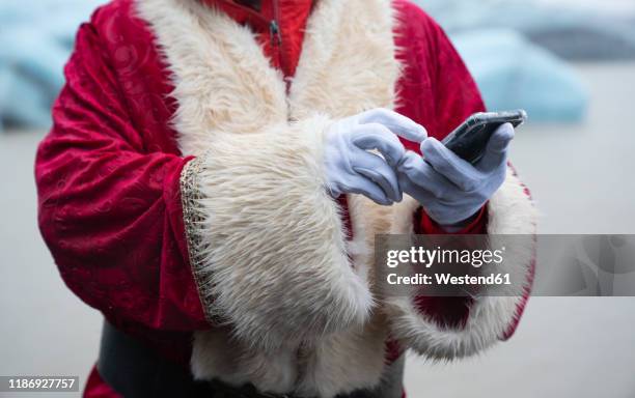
> How wide is the fur cuff near (271, 237) from the gripper's point of view?
The span of the fur cuff near (271, 237) from edge to edge is 177 mm.
> How much is the distance from the fur cuff near (271, 237) to the white glove near (364, 162)?
The fur cuff near (271, 237) and the white glove near (364, 162) sit about 137 mm from each other.
> If I drew a straight line from the gold braid trim near (196, 230) to the red sleeve near (112, 202), how long would it be?
The gold braid trim near (196, 230) and the red sleeve near (112, 202) sit about 122 mm from each other.
> The gold braid trim near (196, 230) length?
Physically, the gold braid trim near (196, 230) is about 188 mm in length.
> teleop here, will the gold braid trim near (196, 230) fit between the pads at 40 mm open? Reply YES or NO.
YES.
> Can you tell whether the white glove near (364, 162) is broader than 230 mm? Reply YES or NO.
NO.
> how wide the red sleeve near (112, 202) is?
The real-world width of the red sleeve near (112, 202) is close to 179 mm.
